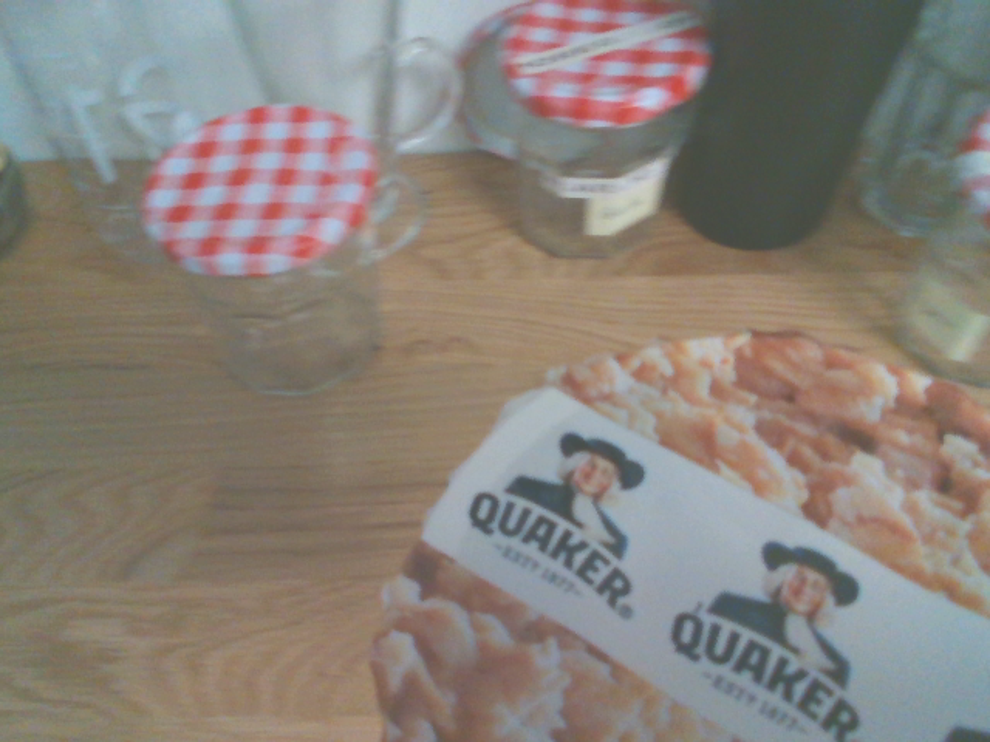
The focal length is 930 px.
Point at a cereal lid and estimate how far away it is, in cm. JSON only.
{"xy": [590, 62], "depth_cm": 36.8}
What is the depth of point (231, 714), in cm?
33.5
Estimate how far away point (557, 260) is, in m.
0.446
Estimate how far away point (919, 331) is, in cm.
38.0
